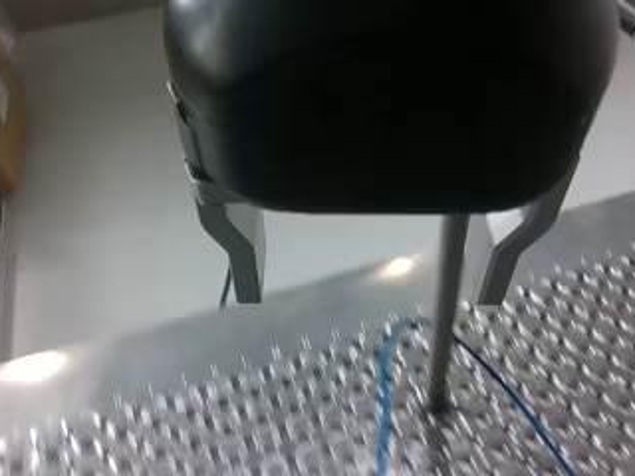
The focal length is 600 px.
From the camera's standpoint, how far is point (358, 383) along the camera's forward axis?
0.36 meters

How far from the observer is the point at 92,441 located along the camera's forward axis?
352 millimetres

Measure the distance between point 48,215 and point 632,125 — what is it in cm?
158.3

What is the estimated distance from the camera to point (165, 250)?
1439 mm

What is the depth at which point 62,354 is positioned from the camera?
39.7cm

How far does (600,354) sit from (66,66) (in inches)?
81.11

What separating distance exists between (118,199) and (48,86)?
25.65 inches

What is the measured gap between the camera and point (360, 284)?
1.369 ft

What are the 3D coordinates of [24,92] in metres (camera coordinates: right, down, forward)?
(-0.898, -0.447, 1.887)

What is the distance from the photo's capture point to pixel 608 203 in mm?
454

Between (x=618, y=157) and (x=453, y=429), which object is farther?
(x=618, y=157)

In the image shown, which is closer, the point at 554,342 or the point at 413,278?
the point at 554,342

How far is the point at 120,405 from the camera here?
36.7 cm

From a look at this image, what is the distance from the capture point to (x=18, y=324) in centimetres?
131.5

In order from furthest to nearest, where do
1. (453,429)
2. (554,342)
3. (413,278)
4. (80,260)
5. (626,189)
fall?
(626,189), (80,260), (413,278), (554,342), (453,429)

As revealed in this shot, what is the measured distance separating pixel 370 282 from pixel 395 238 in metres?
1.05

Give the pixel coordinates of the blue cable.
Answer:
(383,395)

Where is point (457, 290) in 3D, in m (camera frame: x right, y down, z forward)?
(0.065, 0.024, 0.278)
